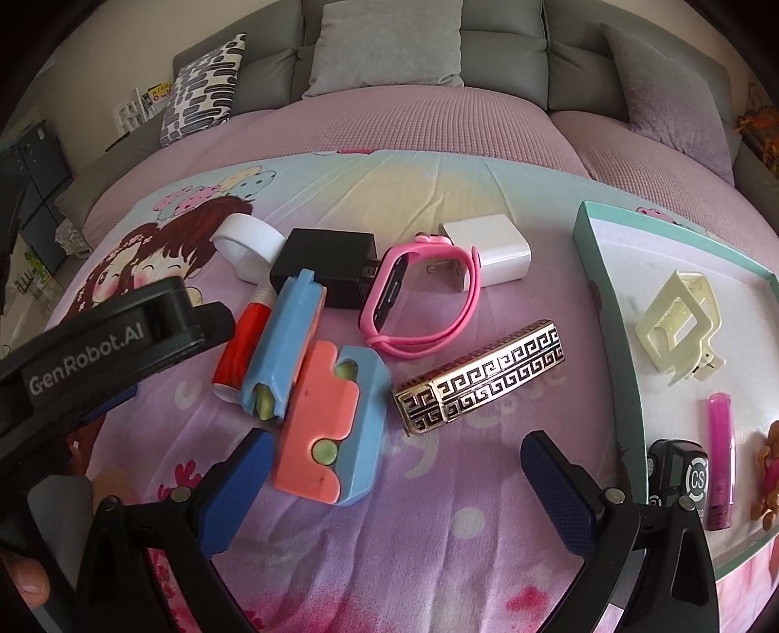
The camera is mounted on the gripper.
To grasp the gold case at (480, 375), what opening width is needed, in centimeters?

approx. 2.2 cm

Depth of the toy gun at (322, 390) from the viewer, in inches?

approx. 4.8 in

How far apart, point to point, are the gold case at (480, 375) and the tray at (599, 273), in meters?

approx. 0.094 m

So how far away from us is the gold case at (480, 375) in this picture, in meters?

approx. 0.118 m

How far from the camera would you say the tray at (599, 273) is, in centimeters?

approx. 13.4 cm

